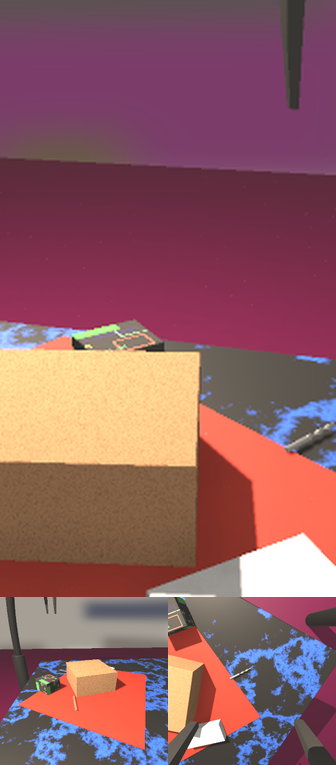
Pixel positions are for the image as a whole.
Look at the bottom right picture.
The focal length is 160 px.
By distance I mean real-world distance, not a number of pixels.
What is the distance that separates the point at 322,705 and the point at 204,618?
4.008ft

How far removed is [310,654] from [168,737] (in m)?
0.506

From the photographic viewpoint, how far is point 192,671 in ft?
1.140

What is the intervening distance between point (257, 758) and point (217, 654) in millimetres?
373

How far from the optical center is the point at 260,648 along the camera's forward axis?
1.375ft

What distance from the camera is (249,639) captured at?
1.349 ft

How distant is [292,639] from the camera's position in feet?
1.349

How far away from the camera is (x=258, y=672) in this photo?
441mm

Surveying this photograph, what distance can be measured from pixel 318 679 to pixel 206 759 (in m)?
0.450

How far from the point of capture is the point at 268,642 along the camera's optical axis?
41.4 cm

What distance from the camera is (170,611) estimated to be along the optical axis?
34.0 cm

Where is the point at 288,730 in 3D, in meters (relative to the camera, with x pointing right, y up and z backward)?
(0.117, -0.159, -0.503)

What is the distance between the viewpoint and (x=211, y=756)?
21.09 inches

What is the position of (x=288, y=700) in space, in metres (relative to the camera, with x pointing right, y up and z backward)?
(0.109, -0.058, -0.468)

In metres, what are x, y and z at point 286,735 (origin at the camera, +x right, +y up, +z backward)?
(0.113, -0.175, -0.508)

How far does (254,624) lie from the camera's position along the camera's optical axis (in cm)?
39.9
